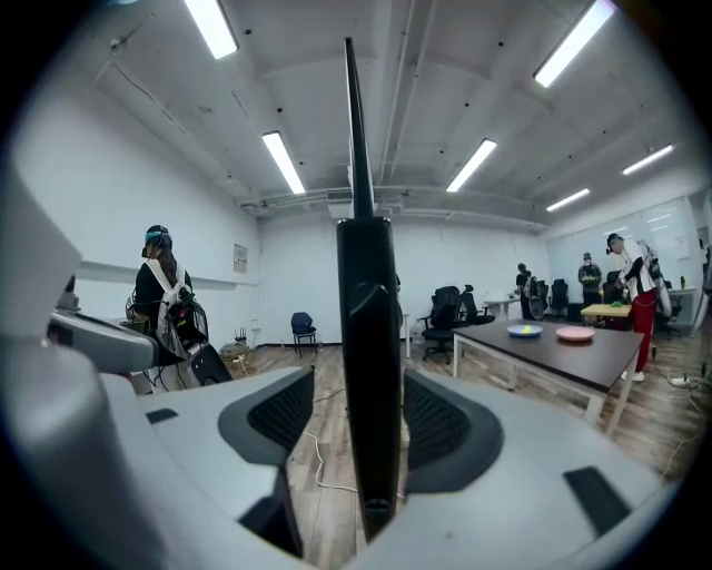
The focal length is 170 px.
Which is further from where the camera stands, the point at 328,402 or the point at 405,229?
the point at 405,229

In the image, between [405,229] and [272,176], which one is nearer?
[272,176]

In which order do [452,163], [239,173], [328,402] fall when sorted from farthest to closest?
1. [452,163]
2. [239,173]
3. [328,402]

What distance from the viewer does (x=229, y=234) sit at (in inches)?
103.75

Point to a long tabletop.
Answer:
[553,351]

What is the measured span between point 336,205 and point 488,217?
12.218 feet

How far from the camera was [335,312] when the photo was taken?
11.847 ft

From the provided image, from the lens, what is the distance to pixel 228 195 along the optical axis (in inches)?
98.18

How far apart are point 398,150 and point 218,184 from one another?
3.15 meters

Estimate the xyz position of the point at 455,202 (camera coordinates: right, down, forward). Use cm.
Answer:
(226.5, -199.2, 343.8)

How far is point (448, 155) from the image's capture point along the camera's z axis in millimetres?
2535

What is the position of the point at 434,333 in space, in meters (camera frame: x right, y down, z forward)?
(1.238, 0.797, 2.614)

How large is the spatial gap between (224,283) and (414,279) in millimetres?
3784

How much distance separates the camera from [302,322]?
323.6 centimetres

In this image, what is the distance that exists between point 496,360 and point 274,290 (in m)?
4.45

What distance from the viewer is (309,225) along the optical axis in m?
3.69

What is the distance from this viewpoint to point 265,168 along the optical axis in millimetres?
2348

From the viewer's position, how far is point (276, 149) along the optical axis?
5.006ft
